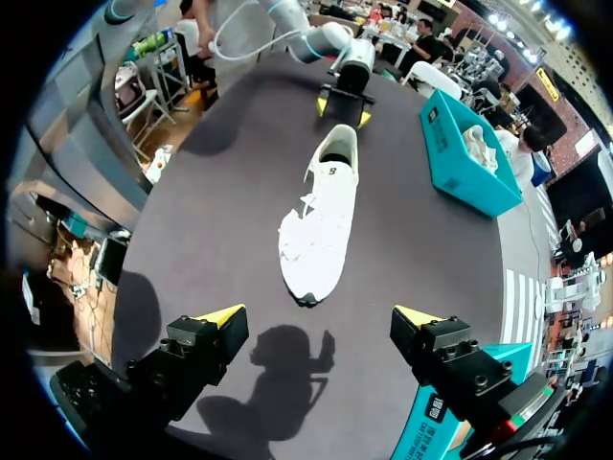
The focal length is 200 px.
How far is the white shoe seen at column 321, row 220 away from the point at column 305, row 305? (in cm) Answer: 14.0 cm
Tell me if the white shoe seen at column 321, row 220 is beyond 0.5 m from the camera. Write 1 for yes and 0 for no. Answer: 0
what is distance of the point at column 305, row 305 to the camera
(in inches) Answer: 12.3 in
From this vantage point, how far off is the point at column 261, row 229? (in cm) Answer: 34.2 cm
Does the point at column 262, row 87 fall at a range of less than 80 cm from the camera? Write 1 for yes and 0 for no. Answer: 1
